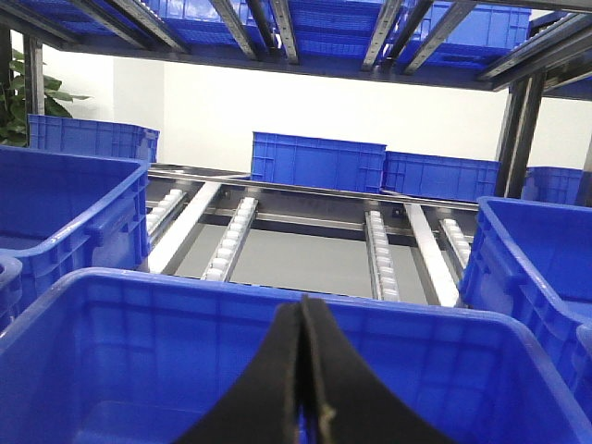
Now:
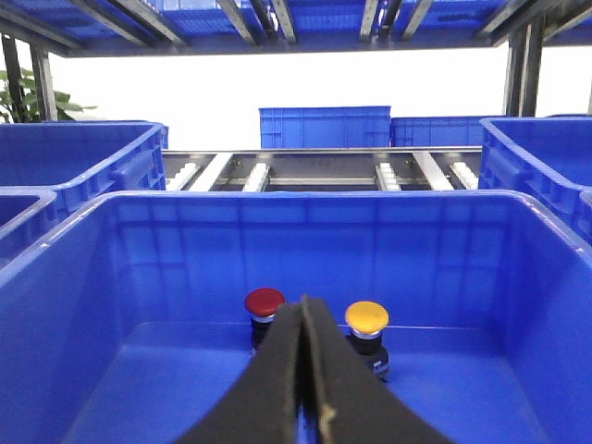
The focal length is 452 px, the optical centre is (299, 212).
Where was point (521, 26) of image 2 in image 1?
[522, 77]
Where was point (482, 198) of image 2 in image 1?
[474, 321]
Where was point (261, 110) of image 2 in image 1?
[255, 134]
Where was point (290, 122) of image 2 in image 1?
[284, 150]
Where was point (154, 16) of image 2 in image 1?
[156, 23]
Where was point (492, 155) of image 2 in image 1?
[486, 245]
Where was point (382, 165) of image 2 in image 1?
[372, 213]
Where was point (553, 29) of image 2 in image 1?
[554, 82]
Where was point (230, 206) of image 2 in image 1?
[210, 298]
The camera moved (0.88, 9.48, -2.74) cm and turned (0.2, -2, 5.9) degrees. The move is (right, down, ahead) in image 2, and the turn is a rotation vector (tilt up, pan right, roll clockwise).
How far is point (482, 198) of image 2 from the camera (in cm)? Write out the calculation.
Same point in image 1: (474, 321)
Lens distortion: small
Corrected for the turn = (474, 321) rotated by (-0.2, 2, -5.9) degrees = (503, 305)
Parallax in y = 305 − 198 = 107 px
Pixels from centre = 305 − 212 = 93 px
Depth = (focal length × move down − pixels from centre × move ahead) ÷ parallax = (452 × 9.48 − 93 × (-2.74)) ÷ 107 = (4284.96 − (-254.82)) ÷ 107 = 4539.78 ÷ 107 = 42.4 cm
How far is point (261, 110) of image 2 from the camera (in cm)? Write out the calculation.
Same point in image 1: (255, 134)
Lens distortion: small
Corrected for the turn = (255, 134) rotated by (-0.2, 2, -5.9) degrees = (263, 140)
Parallax in y = 140 − 110 = 30 px
Pixels from centre = 140 − 212 = -72 px
Depth = (focal length × move down − pixels from centre × move ahead) ÷ parallax = (452 × 9.48 − (-72) × (-2.74)) ÷ 30 = (4284.96 − 197.28) ÷ 30 = 4087.68 ÷ 30 = 136.3 cm
